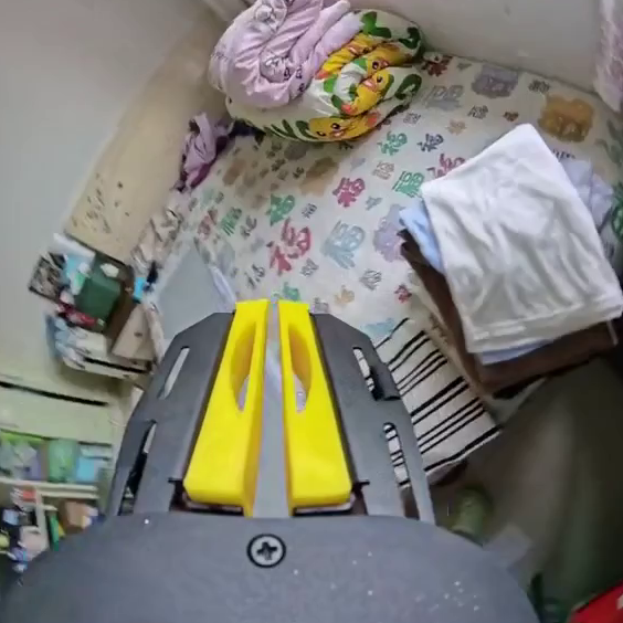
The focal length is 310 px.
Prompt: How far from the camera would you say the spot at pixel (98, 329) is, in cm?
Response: 201.7

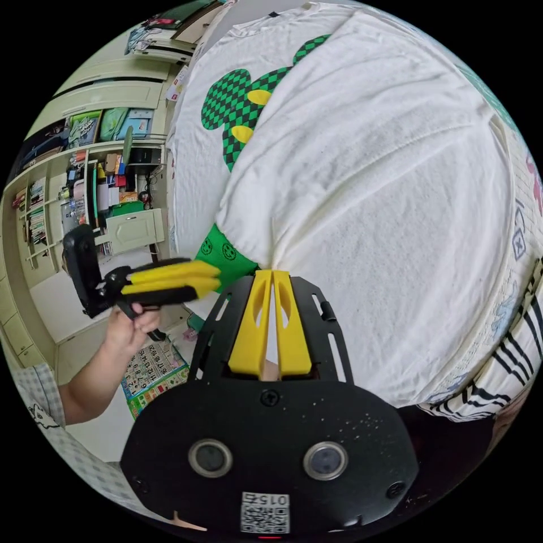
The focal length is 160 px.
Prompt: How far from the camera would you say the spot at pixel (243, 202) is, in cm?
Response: 16.0

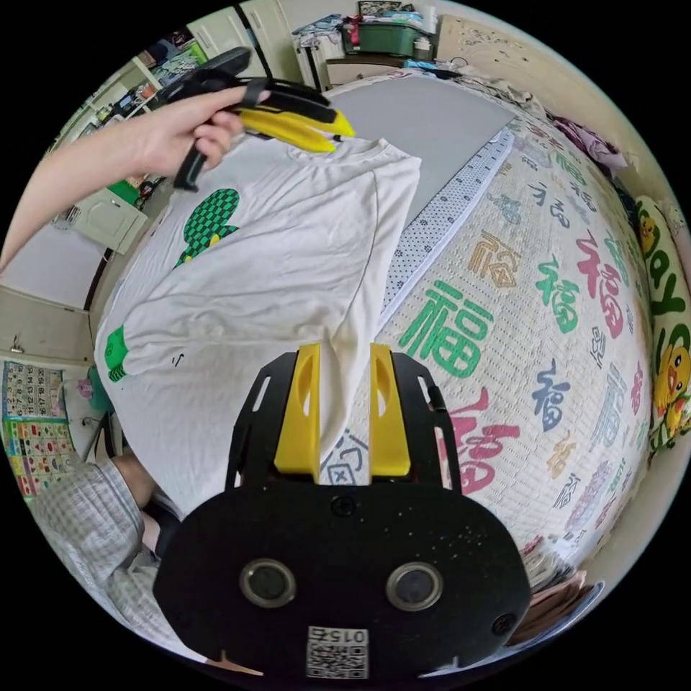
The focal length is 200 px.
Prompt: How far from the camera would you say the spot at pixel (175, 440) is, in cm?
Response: 19.8

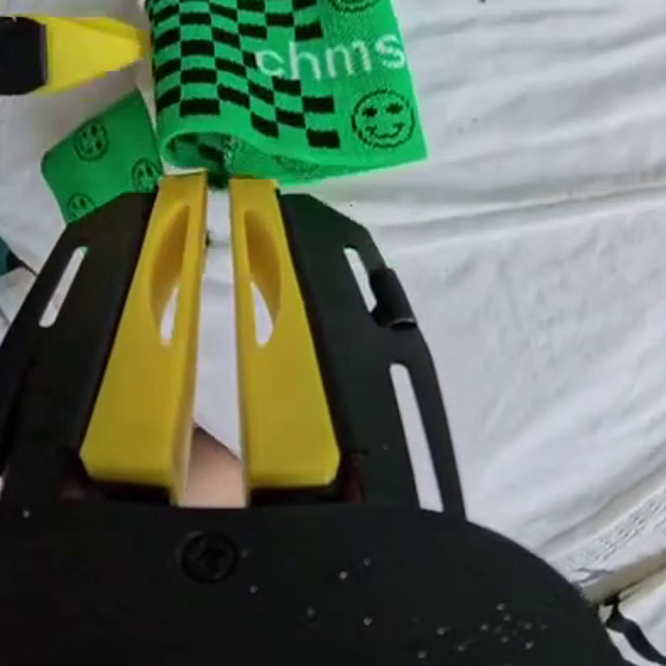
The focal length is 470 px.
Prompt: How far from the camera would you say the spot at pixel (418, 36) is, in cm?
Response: 15.0

